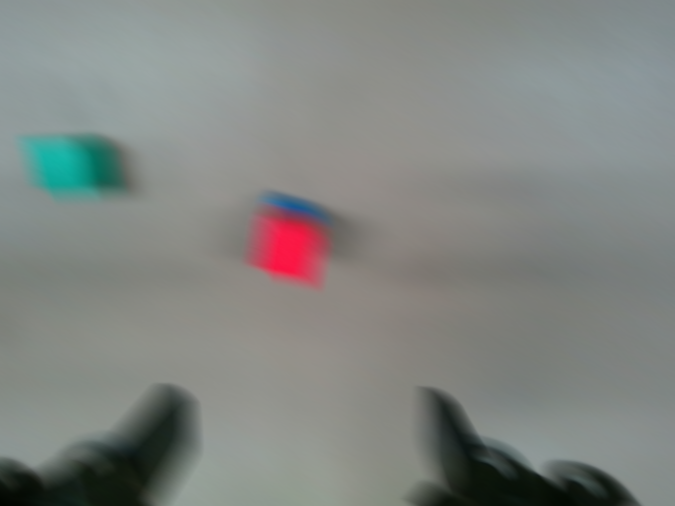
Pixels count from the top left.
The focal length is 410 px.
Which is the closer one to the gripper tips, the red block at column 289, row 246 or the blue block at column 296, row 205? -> The red block.
